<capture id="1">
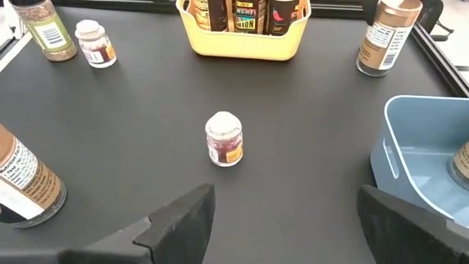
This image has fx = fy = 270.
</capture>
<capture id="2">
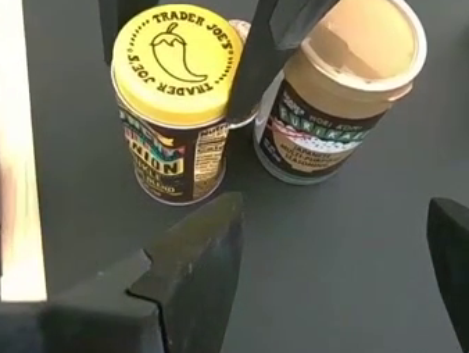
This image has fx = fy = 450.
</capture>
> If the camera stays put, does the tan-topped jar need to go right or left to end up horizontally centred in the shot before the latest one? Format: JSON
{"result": "left"}
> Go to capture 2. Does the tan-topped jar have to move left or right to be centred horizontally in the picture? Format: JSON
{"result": "left"}
